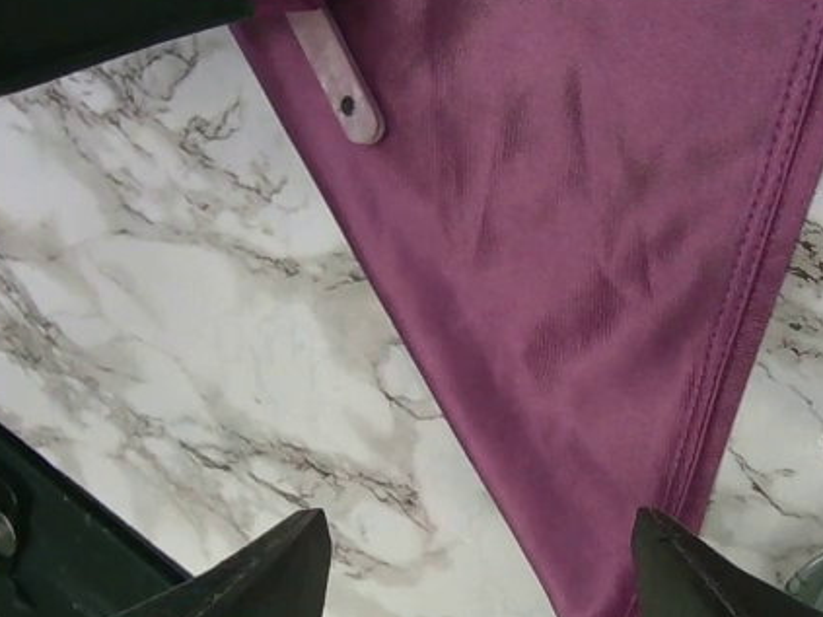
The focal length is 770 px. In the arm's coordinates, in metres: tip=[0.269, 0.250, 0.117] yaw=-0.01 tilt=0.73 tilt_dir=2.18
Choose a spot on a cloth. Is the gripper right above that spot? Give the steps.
Cloth: pixel (571, 218)
Going straight down, the gripper lands at: (638, 405)
Gap right in the image ~ -0.023 m
Gap up in the image ~ 0.055 m
Image right, in the arm's axes = (cos(yaw), sin(yaw)) = (cos(-0.01), sin(-0.01)) = (1.000, -0.010)
Image up, in the arm's axes = (-sin(yaw), cos(yaw)) = (0.010, 1.000)
Move = gap right * image right + gap up * image up = -0.023 * (1.000, -0.010) + 0.055 * (0.010, 1.000) = (-0.022, 0.055) m
Goal = tip + move = (0.269, 0.250) + (-0.022, 0.055) = (0.247, 0.305) m
Distance to move = sqrt((-0.022)**2 + 0.055**2) = 0.059 m
Lined up (within 0.02 m)? 0.059 >= 0.02, so no
